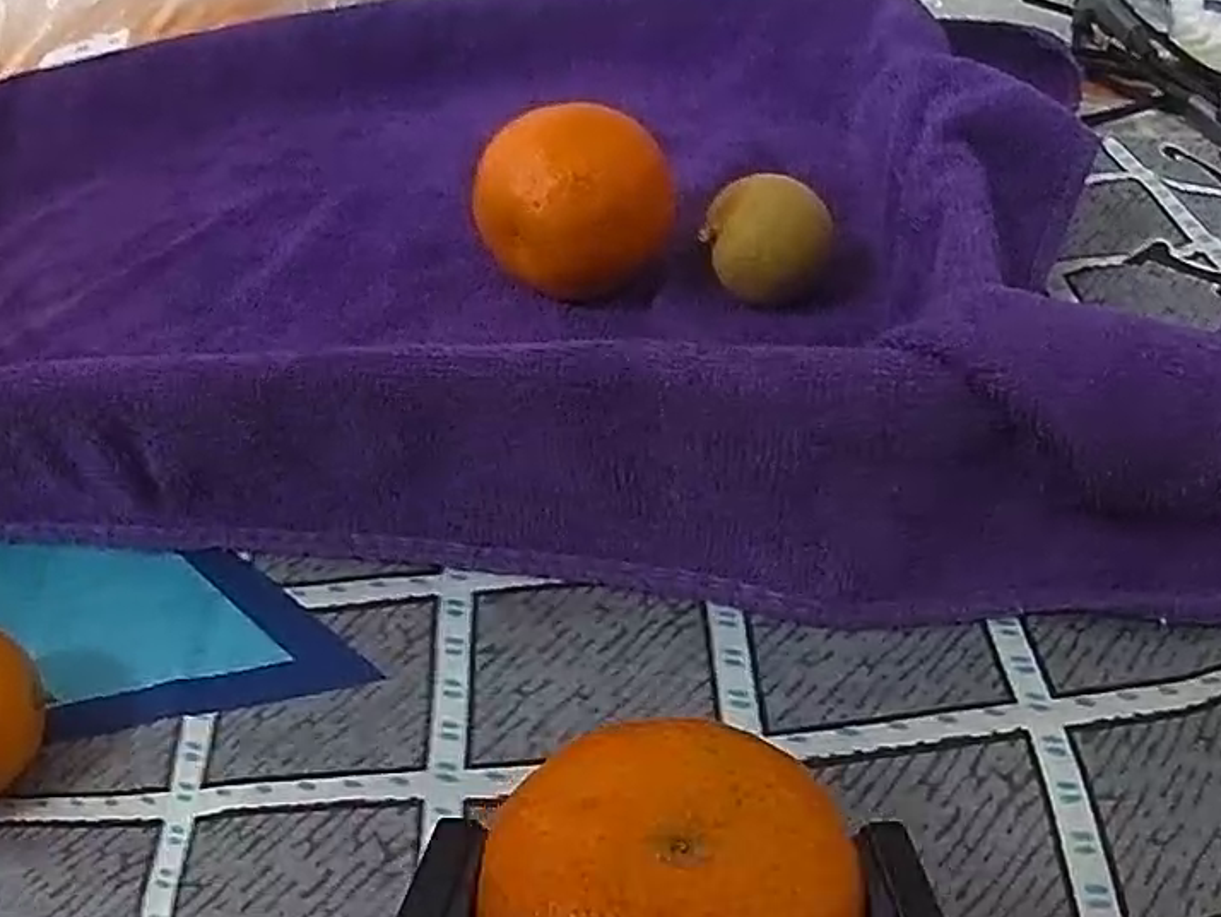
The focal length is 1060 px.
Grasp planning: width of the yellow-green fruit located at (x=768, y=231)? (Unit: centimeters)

around 2.6 centimeters

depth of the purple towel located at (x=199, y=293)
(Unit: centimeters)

around 23.7 centimeters

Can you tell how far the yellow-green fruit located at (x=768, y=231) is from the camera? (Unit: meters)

around 0.198 meters

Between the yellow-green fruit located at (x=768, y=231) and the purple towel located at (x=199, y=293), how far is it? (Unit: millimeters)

around 142 millimeters

